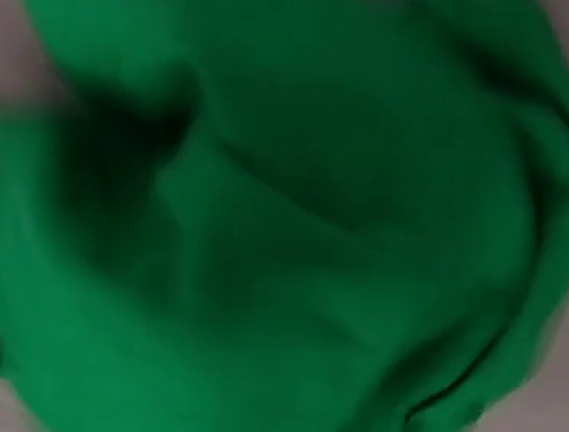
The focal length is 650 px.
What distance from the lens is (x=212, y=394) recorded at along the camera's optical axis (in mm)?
151

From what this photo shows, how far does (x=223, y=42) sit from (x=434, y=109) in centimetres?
6.0

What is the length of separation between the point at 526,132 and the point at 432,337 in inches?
2.79

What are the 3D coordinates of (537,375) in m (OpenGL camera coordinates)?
(0.094, -0.059, -0.219)

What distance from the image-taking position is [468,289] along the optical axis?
174 mm

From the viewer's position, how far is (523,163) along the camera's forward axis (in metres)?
0.190

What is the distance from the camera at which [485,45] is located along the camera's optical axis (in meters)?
0.197

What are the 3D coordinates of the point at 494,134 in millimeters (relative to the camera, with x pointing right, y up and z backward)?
(61, 23, -180)

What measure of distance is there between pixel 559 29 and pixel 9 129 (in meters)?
0.187

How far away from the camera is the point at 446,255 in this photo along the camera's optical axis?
0.560 feet

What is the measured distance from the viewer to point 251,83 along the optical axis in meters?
0.163

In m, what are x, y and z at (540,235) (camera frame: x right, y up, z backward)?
(0.081, -0.007, -0.192)

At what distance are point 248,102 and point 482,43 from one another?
0.086 metres

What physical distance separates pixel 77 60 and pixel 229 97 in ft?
0.230

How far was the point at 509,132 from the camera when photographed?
186 millimetres

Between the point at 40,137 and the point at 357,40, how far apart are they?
96 millimetres

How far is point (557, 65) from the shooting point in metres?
0.199

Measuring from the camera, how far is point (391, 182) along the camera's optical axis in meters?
0.169
